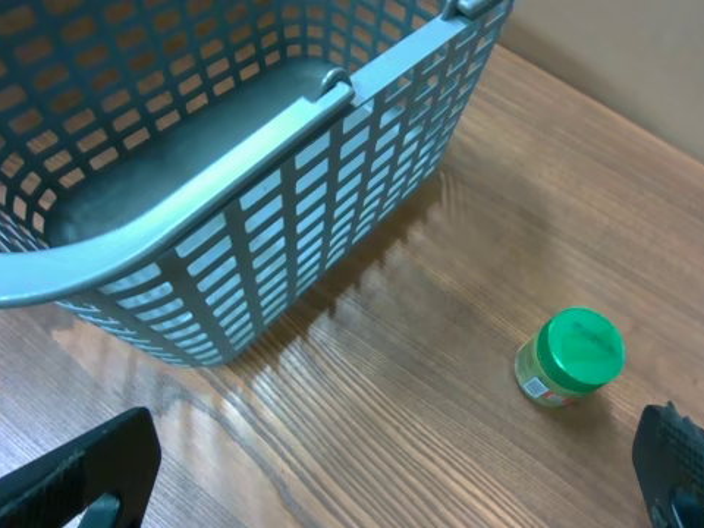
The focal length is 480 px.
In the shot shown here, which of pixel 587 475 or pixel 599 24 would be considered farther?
pixel 599 24

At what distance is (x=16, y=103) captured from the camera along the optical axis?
15.94 inches

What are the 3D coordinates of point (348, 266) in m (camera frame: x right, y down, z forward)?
(-0.002, 0.002, 0.488)

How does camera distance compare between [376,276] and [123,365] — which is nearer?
[123,365]

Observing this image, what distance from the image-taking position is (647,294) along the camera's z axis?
484mm

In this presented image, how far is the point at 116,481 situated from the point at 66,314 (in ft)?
1.392

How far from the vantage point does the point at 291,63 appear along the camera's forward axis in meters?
0.592

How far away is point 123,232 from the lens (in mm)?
176

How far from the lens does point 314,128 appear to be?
0.681ft

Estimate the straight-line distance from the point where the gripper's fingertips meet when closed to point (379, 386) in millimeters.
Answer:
343

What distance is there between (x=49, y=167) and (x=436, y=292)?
393 mm

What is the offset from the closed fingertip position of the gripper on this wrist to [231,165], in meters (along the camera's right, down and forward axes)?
(-0.055, -0.072, 0.095)

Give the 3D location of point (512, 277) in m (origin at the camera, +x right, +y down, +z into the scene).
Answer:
(0.170, 0.015, 0.488)

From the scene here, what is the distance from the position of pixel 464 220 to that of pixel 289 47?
0.973ft

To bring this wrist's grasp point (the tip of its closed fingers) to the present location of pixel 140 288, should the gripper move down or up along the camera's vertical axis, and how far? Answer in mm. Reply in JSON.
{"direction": "up", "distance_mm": 23}

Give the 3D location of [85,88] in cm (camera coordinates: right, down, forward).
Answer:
(-23.2, -15.4, 43.9)

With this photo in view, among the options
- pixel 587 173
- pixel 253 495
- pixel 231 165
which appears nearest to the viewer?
pixel 231 165

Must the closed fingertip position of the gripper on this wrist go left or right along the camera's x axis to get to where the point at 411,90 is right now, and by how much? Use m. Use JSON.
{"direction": "right", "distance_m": 0.029}

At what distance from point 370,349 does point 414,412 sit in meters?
0.070

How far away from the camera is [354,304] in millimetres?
467

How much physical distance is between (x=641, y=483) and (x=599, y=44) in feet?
2.152

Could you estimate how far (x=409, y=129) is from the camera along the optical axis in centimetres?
34.3

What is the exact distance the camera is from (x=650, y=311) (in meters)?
0.474

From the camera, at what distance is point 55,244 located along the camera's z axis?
467mm

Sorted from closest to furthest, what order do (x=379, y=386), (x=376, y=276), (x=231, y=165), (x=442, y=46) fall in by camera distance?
1. (x=231, y=165)
2. (x=442, y=46)
3. (x=379, y=386)
4. (x=376, y=276)

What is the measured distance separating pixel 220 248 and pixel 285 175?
0.162ft

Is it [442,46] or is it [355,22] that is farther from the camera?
[355,22]
